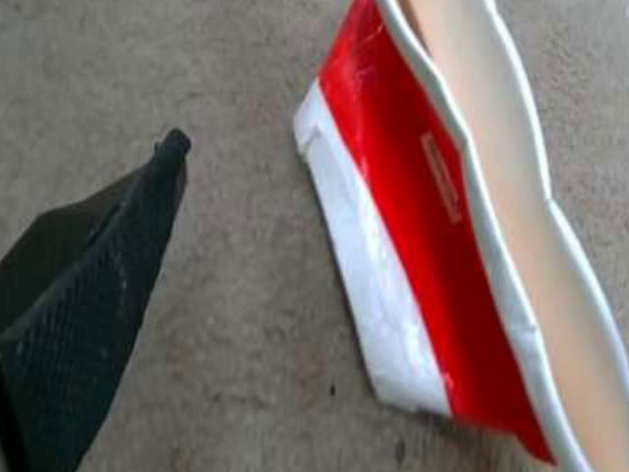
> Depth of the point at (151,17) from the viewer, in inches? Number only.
7.9
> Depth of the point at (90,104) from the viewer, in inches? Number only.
7.1
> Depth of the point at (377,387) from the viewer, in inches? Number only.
6.7
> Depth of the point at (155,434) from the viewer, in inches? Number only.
5.9
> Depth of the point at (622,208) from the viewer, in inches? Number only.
10.6
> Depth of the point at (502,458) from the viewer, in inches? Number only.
7.1
